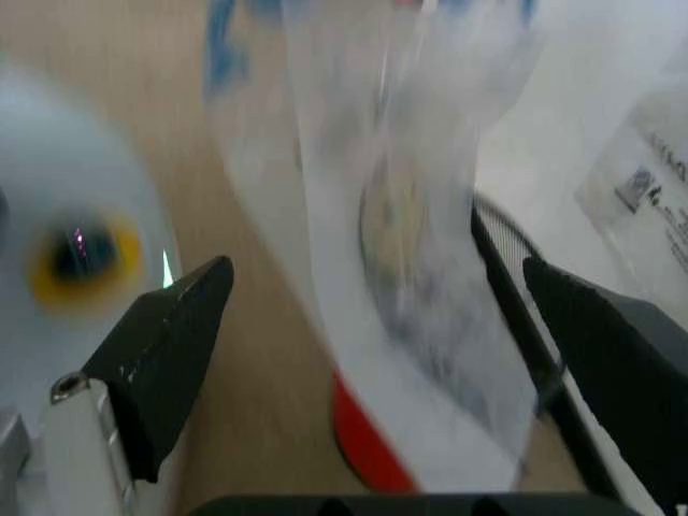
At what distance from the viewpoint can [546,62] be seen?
2.000ft

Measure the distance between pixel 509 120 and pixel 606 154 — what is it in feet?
0.68

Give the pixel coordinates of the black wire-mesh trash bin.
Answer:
(515, 311)

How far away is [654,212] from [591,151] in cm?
11.5

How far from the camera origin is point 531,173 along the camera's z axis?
64.4 cm

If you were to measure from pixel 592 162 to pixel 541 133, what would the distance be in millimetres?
109

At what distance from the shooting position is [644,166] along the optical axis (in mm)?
466

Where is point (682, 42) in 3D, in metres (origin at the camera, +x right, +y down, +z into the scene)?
(0.420, -0.201, 0.423)

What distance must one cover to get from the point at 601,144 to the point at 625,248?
0.404 ft

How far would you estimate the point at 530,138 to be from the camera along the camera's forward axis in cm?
64.3

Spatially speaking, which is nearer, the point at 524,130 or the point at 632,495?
the point at 632,495

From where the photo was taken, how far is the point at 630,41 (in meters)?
0.48

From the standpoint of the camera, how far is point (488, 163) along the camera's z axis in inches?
29.28

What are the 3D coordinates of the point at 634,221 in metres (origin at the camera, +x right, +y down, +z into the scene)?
(0.413, -0.041, 0.480)

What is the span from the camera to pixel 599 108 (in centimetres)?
52.4

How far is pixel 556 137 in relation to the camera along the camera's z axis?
1.946 ft
